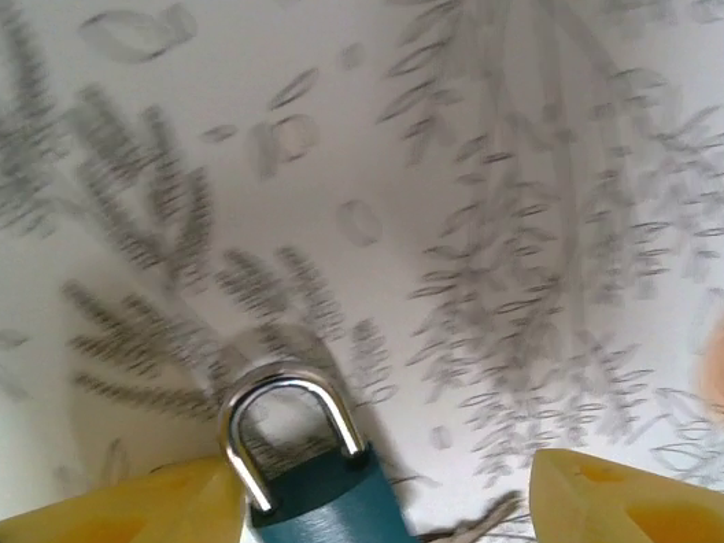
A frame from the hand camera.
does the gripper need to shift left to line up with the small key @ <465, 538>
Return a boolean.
False
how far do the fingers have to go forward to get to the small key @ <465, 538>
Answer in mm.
13 millimeters or so.
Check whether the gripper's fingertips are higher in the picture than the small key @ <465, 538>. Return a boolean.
True.
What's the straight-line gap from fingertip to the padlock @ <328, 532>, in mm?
13 millimeters away.
